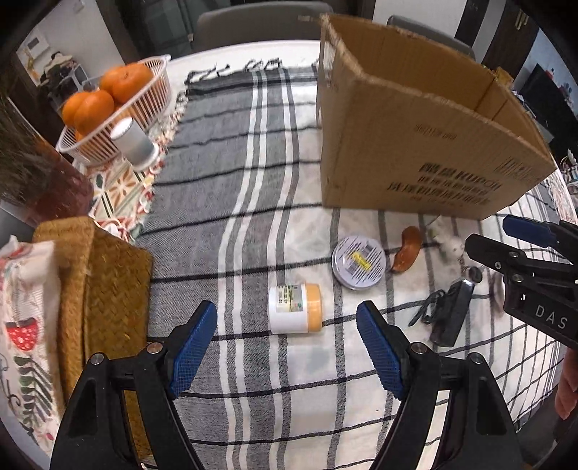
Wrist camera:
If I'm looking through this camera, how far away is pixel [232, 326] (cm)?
19.1
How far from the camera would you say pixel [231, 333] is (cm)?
18.9
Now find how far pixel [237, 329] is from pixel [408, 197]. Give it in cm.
20.1
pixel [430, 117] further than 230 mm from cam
No
